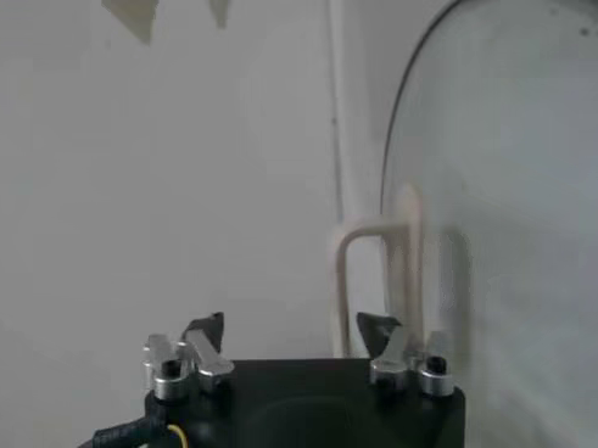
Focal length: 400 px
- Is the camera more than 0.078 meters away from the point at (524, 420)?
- yes
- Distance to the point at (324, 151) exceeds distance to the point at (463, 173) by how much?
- 0.371 meters
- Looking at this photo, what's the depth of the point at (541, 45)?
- 0.150 meters
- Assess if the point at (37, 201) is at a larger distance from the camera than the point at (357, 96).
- yes
